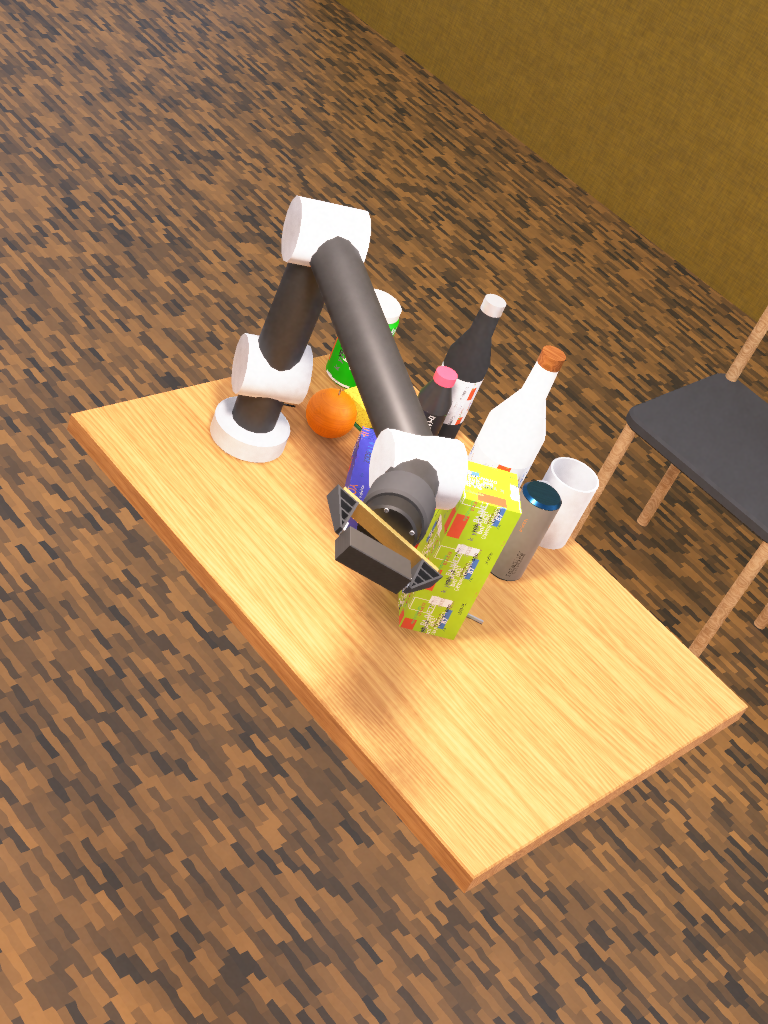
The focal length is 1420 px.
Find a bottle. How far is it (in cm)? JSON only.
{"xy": [471, 362], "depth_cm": 191.3}
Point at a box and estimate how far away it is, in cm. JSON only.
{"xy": [463, 551], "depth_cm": 161.9}
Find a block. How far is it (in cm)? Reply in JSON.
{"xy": [373, 560], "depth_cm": 134.4}
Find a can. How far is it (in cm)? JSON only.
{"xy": [527, 529], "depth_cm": 176.9}
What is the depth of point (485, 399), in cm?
370.2
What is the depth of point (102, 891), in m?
2.258
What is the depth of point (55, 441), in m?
3.013
